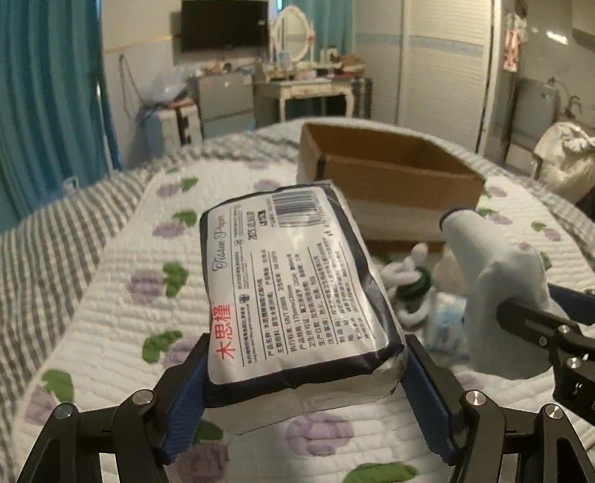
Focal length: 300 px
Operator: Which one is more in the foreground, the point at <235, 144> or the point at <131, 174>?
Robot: the point at <131, 174>
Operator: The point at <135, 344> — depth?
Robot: 0.246m
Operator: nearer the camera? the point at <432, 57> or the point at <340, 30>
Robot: the point at <432, 57>
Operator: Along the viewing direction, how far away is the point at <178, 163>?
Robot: 0.518m
